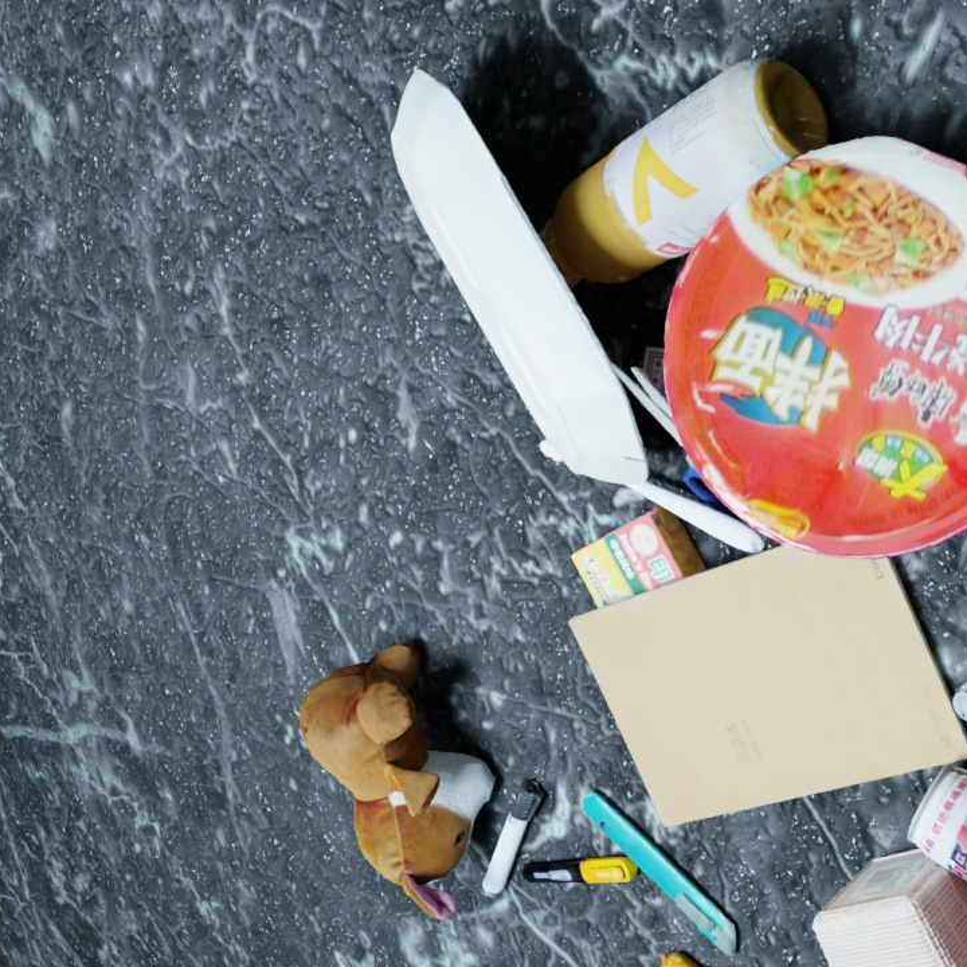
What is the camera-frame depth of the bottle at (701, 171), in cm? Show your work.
Edges: (560, 270), (808, 81)
True span across the view ≈ 16.6 cm
Span in the image = √((808 − 560)² + (270 − 81)²) = 312 px
Focal length ≈ 1230 px
Distance = focal length × true span ÷ span in the image = 1230 × 16.6 ÷ 312 = 65.4 cm
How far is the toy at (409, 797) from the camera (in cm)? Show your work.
Edges: (329, 674), (454, 914)
True span across the view ≈ 20.8 cm
Span in the image = √((454 − 329)² + (914 − 674)²) = 271 px
Distance = focal length × true span ÷ span in the image = 1230 × 20.8 ÷ 271 = 94.4 cm
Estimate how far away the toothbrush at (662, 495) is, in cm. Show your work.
Edges: (545, 440), (765, 549)
True span across the view ≈ 15.0 cm
Span in the image = √((765 − 545)² + (549 − 440)²) = 246 px
Distance = focal length × true span ÷ span in the image = 1230 × 15.0 ÷ 246 = 75.0 cm
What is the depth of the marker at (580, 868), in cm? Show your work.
Edges: (522, 875), (637, 868)
True span across the view ≈ 8.7 cm
Span in the image = √((637 − 522)² + (875 − 868)²) = 115 px
Distance = focal length × true span ÷ span in the image = 1230 × 8.7 ÷ 115 = 93.1 cm
